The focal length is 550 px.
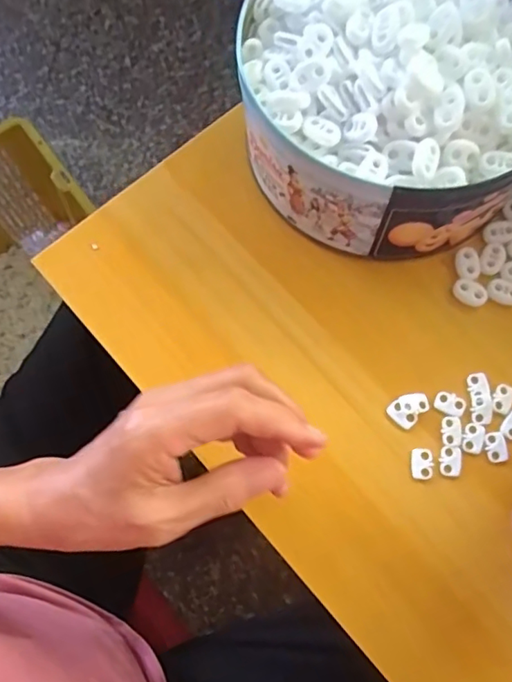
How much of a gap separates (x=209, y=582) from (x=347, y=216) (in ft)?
2.144

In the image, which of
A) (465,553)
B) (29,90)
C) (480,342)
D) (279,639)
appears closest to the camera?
(465,553)

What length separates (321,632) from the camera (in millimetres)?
379

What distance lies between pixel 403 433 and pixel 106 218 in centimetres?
24.3

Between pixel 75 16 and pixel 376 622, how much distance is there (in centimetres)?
117.6

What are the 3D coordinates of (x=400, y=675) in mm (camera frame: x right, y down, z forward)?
(81, 186, 286)

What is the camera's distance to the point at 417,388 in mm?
344

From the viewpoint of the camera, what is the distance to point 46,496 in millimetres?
273

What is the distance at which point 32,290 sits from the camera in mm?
866

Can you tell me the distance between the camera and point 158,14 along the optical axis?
3.584 ft

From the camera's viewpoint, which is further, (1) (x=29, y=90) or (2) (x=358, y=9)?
(1) (x=29, y=90)

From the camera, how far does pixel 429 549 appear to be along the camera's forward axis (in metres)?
0.313

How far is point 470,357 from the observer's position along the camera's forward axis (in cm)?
35.0

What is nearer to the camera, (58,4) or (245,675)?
(245,675)

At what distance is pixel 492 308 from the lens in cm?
35.9

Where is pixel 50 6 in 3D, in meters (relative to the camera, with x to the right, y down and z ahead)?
(-0.377, -0.610, 1.107)

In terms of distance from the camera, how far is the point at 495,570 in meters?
0.302

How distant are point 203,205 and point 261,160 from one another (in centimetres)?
5.6

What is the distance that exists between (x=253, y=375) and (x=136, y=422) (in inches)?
2.38

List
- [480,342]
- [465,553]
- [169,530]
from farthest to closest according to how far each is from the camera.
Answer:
[480,342], [465,553], [169,530]

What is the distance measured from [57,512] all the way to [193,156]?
25.7cm

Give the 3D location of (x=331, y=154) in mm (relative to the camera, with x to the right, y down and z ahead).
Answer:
(43, -104, 325)

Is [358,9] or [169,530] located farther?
[358,9]
